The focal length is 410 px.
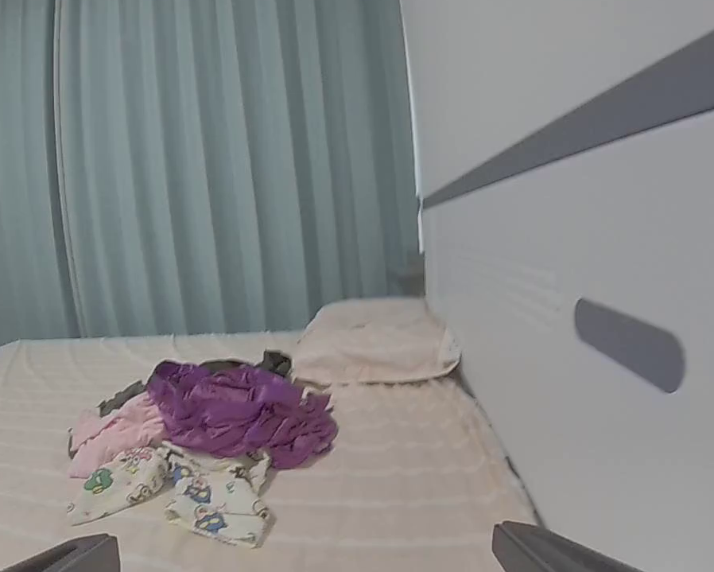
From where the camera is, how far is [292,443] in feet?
2.112

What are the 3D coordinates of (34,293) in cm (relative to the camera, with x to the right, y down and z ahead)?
(-175.2, -0.1, 183.2)

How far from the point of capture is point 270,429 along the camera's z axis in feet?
2.070

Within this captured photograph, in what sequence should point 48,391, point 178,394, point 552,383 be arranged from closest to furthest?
point 552,383
point 178,394
point 48,391

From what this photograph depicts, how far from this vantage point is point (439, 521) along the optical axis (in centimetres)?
47.9

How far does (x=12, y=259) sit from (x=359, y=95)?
2.044m

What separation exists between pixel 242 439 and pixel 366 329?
51.5cm

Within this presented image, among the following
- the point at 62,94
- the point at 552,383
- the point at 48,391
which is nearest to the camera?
the point at 552,383

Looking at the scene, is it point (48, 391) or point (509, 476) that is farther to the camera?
point (48, 391)

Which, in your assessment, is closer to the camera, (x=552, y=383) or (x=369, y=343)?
(x=552, y=383)

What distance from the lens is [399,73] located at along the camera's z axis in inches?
69.66

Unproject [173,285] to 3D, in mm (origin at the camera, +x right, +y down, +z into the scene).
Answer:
(-879, -16, 1857)

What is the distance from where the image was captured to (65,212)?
180.4cm

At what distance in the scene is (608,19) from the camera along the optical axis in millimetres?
270

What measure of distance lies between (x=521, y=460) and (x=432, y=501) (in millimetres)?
135

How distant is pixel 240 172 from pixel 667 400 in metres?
1.818

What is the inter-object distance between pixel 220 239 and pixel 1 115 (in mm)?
1561

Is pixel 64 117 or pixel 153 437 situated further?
pixel 64 117

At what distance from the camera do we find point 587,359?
359 mm

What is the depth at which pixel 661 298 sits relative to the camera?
0.250 meters

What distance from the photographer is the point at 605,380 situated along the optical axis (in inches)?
12.71

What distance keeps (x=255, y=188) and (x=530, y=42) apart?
5.039 feet

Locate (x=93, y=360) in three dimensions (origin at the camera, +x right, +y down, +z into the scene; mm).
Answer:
(-937, 253, 1261)
